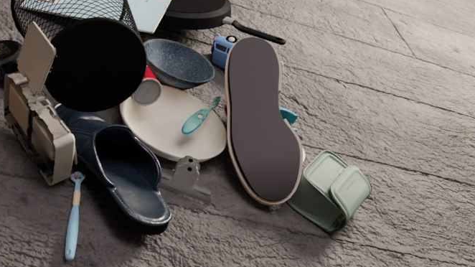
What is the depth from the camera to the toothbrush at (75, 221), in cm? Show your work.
Edges: (78, 171), (68, 261)
True span across the line of sight: about 11.7 cm
Span in pixels = sqrt((78 - 68)^2 + (261 - 171)^2) = 91 px
Focal length: about 660 px
Distance = focal length * true span / span in pixels = 660 * 11.7 / 91 = 84.9 cm
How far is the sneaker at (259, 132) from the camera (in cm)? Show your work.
Edges: (237, 42), (280, 205)
True span across the line of sight: about 27.9 cm
Span in pixels = sqrt((280 - 237)^2 + (205 - 42)^2) = 169 px
Distance = focal length * true span / span in pixels = 660 * 27.9 / 169 = 109.0 cm
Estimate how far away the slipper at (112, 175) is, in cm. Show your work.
Edges: (58, 104), (165, 230)
True span across the line of sight: about 22.9 cm
Span in pixels = sqrt((165 - 58)^2 + (230 - 104)^2) = 165 px
Distance = focal length * true span / span in pixels = 660 * 22.9 / 165 = 91.6 cm
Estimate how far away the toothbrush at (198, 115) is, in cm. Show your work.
Edges: (182, 133), (220, 97)
True span across the line of sight: about 8.5 cm
Span in pixels = sqrt((220 - 182)^2 + (133 - 97)^2) = 52 px
Distance = focal length * true span / span in pixels = 660 * 8.5 / 52 = 107.9 cm
